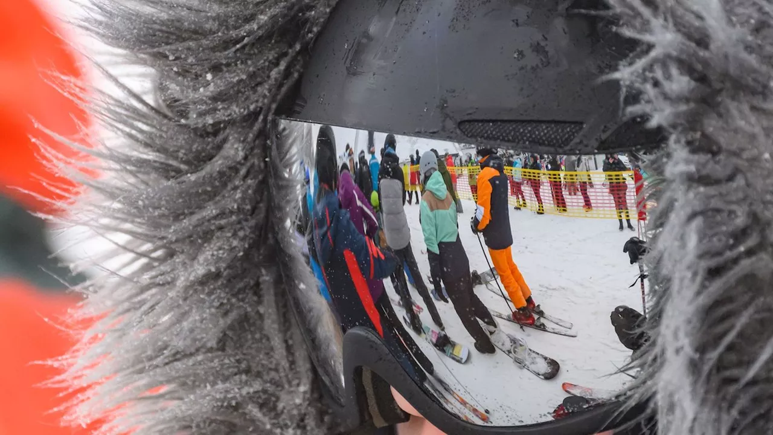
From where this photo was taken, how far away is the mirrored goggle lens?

I'd estimate 0.290 m.

